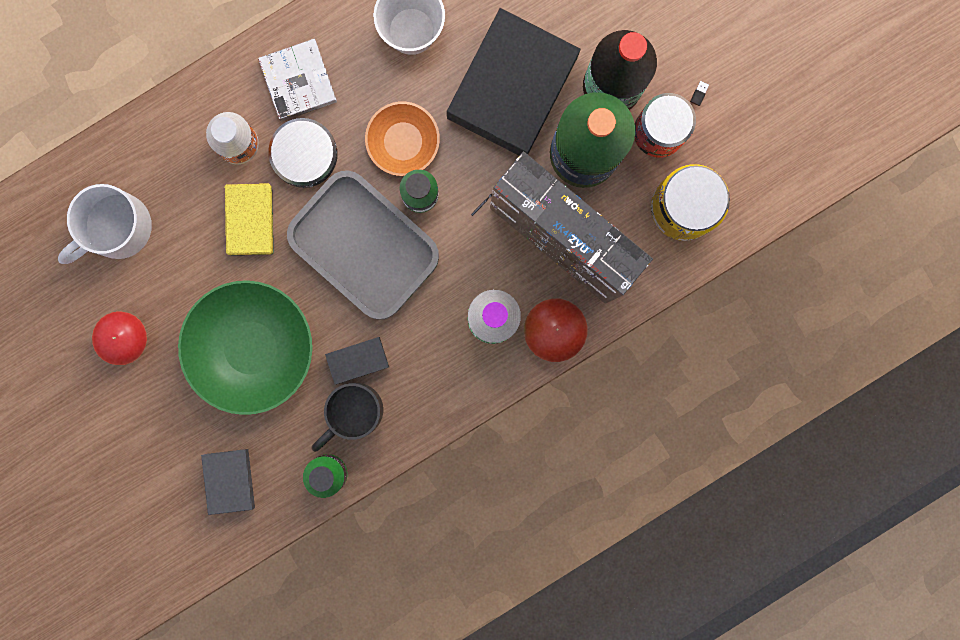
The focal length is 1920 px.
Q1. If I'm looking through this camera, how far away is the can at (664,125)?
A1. approx. 2.32 m

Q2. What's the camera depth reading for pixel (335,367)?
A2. approx. 2.40 m

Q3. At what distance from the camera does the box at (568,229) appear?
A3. approx. 2.16 m

